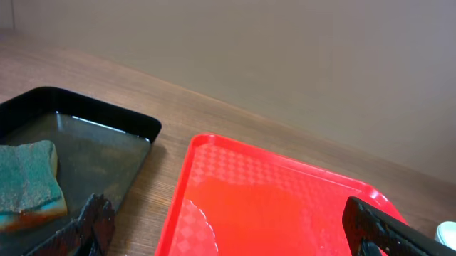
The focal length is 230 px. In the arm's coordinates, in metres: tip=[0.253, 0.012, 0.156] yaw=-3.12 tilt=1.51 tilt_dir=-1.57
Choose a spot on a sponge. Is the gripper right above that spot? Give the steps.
Sponge: at (32, 199)
Spot straight below the gripper: below the image
Gap right in the image ≈ -0.139 m
Gap up in the image ≈ 0.081 m
Image right, in the arm's axes = (cos(yaw), sin(yaw)) = (cos(-3.12), sin(-3.12)) = (-1.000, -0.022)
Image up, in the arm's axes = (-sin(yaw), cos(yaw)) = (0.022, -1.000)
Move = gap right × image right + gap up × image up = -0.139 × (-1.000, -0.022) + 0.081 × (0.022, -1.000) = (0.141, -0.078) m
Target = tip + move = (0.253, 0.012) + (0.141, -0.078) = (0.394, -0.066) m
Length of the move = √(0.141² + (-0.078)²) = 0.161 m
Lined up (within 0.02 m)? 0.161 ≥ 0.02, so no
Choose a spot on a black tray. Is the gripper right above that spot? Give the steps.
Black tray: at (102, 134)
Spot straight below the gripper: below the image
Gap right in the image ≈ -0.144 m
Gap up in the image ≈ 0.231 m
Image right, in the arm's axes = (cos(yaw), sin(yaw)) = (cos(-3.12), sin(-3.12)) = (-1.000, -0.022)
Image up, in the arm's axes = (-sin(yaw), cos(yaw)) = (0.022, -1.000)
Move = gap right × image right + gap up × image up = -0.144 × (-1.000, -0.022) + 0.231 × (0.022, -1.000) = (0.149, -0.228) m
Target = tip + move = (0.253, 0.012) + (0.149, -0.228) = (0.402, -0.216) m
Length of the move = √(0.149² + (-0.228)²) = 0.272 m
Lined up (within 0.02 m)? 0.272 ≥ 0.02, so no
